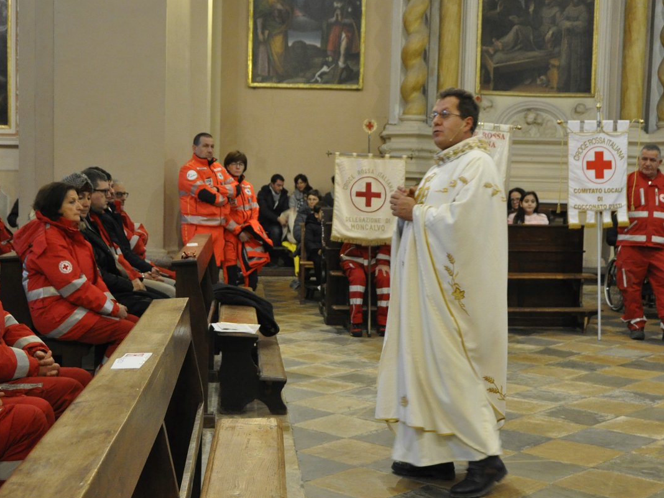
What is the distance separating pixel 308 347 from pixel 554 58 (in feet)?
25.6

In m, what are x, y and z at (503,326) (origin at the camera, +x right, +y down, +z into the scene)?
(0.79, 0.35, 3.76)

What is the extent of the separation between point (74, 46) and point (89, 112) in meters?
0.53

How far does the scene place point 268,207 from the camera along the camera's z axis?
40.2 feet

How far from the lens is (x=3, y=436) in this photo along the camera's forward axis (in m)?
2.62

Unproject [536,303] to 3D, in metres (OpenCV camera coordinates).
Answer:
(2.16, 0.58, 8.69)

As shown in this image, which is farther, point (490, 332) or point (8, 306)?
point (8, 306)

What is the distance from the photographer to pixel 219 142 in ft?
42.2

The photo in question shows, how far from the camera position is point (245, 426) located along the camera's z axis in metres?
2.78

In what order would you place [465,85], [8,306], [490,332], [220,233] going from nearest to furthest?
1. [490,332]
2. [8,306]
3. [220,233]
4. [465,85]

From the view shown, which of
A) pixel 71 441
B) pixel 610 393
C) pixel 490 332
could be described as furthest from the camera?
pixel 610 393

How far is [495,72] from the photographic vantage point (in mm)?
12930

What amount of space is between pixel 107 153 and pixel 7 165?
16.0 feet

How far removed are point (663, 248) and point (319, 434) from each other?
4.88 meters

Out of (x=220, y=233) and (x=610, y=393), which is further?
(x=220, y=233)

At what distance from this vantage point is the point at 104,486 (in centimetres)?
138

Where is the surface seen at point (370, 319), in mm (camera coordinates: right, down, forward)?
(390, 715, 8224)

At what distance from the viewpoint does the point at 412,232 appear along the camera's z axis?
3822 millimetres

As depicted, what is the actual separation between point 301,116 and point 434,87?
2.14 meters

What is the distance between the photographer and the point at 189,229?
7.63 metres

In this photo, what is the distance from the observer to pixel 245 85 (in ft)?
42.8

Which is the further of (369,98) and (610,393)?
(369,98)

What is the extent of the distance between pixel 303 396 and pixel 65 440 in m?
4.05
